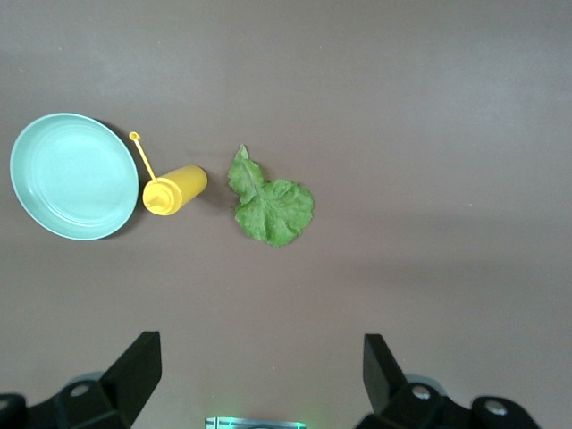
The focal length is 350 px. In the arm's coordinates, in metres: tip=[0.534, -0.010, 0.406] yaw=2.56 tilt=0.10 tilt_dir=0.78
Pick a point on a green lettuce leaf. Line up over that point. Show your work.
Green lettuce leaf: pixel (274, 209)
Going straight down, the gripper lands at: (284, 200)
Gap right in the picture ≈ -0.015 m
Gap up in the picture ≈ -0.015 m
Picture right, in the arm's axes = (cos(yaw), sin(yaw)) = (cos(2.56), sin(2.56)) = (-0.836, 0.549)
Picture up, in the arm's axes = (-sin(yaw), cos(yaw)) = (-0.549, -0.836)
Move = gap right × picture right + gap up × picture up = -0.015 × (-0.836, 0.549) + (-0.015) × (-0.549, -0.836) = (0.021, 0.004) m
Target = tip + move = (0.534, -0.010) + (0.021, 0.004) = (0.555, -0.006) m
Length of the move = √(0.021² + 0.004²) = 0.021 m
Lined up before moving (within 0.02 m)? 0.021 ≥ 0.02, so no
